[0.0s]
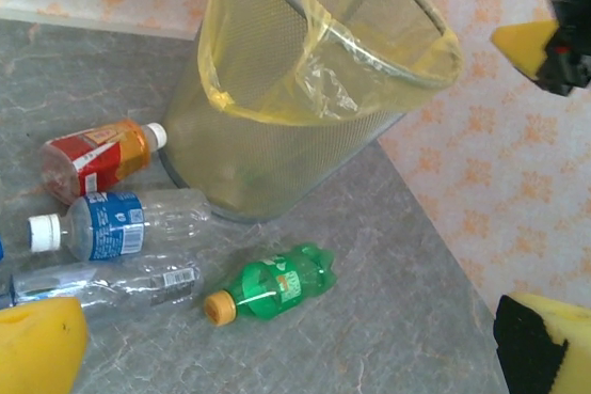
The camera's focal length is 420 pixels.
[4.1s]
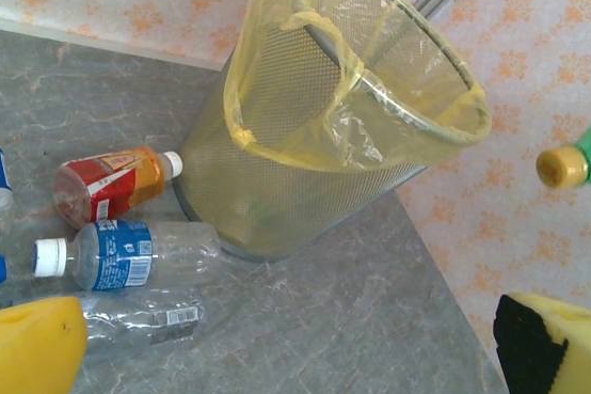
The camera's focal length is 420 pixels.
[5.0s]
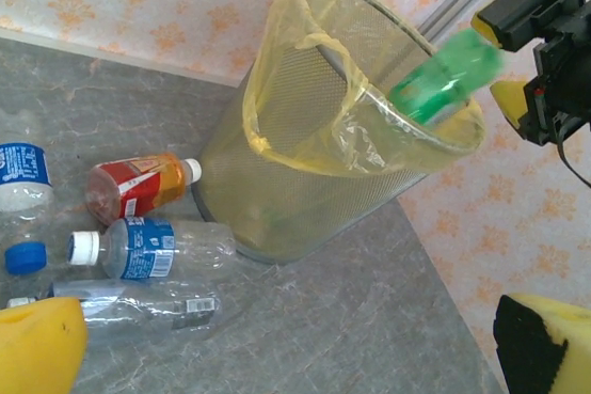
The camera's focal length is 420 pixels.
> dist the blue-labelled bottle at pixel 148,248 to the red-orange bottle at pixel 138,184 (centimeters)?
7.2
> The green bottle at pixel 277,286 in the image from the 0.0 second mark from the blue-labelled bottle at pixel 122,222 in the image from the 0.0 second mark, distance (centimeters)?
16.2
